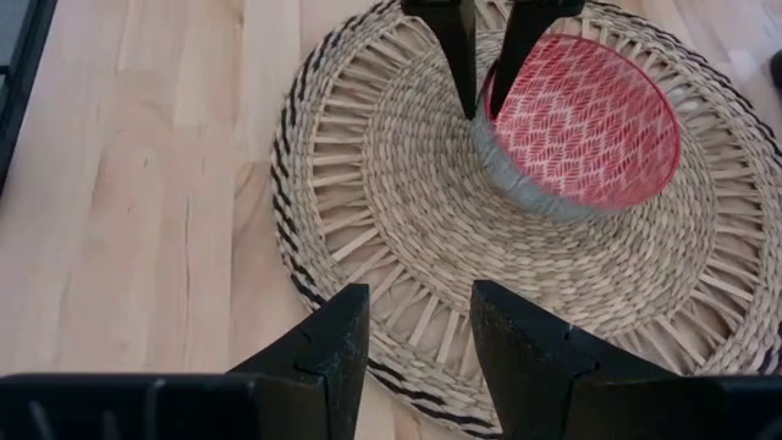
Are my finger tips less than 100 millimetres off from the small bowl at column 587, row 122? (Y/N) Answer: N.
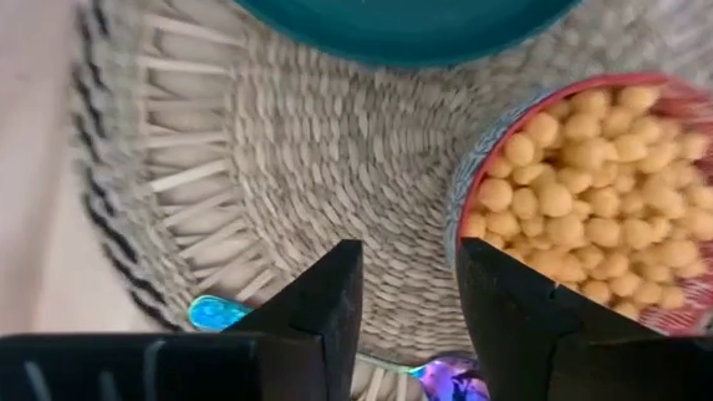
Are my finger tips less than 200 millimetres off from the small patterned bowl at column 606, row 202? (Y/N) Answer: Y.
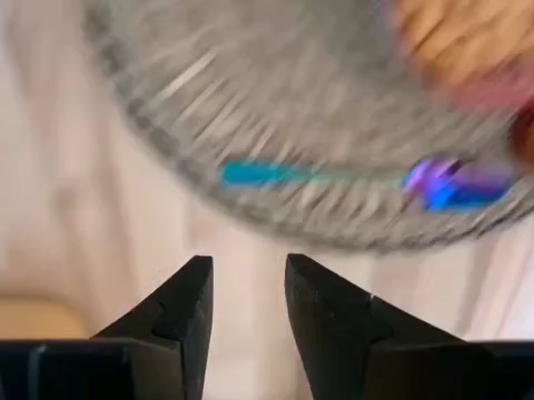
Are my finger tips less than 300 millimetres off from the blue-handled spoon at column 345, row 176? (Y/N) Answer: Y.
